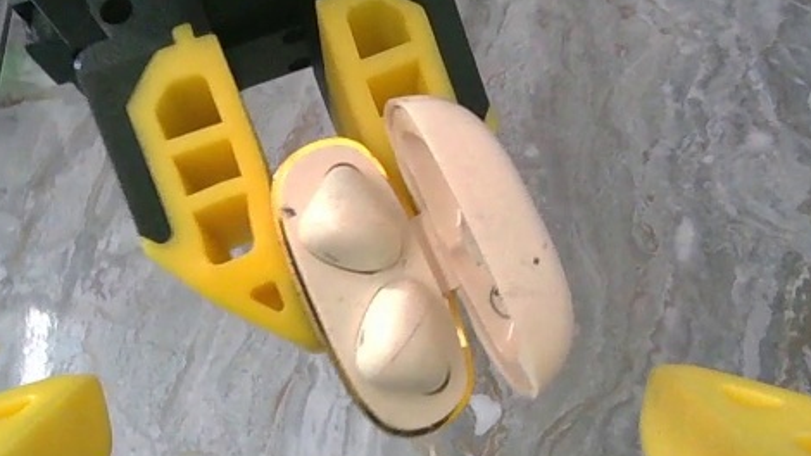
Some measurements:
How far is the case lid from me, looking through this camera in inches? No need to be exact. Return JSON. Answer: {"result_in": 4}
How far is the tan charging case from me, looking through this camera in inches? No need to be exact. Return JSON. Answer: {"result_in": 4}
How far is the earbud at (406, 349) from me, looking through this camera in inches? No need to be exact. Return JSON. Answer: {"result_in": 4}
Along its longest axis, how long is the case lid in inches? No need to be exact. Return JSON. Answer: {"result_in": 2}
